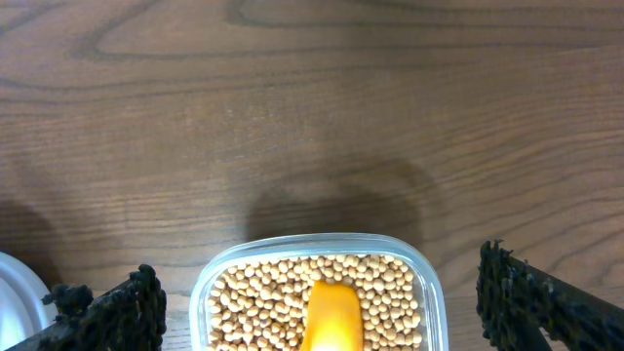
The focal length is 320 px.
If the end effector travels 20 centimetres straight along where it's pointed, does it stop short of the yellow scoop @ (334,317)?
No
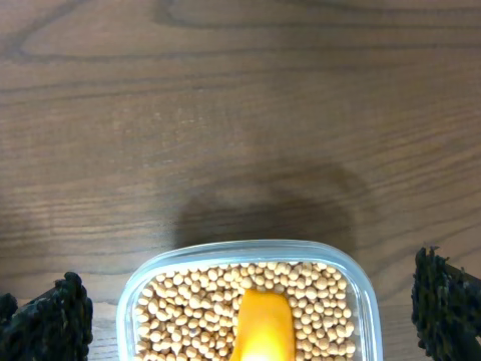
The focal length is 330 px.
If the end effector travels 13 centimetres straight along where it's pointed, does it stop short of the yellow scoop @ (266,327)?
No
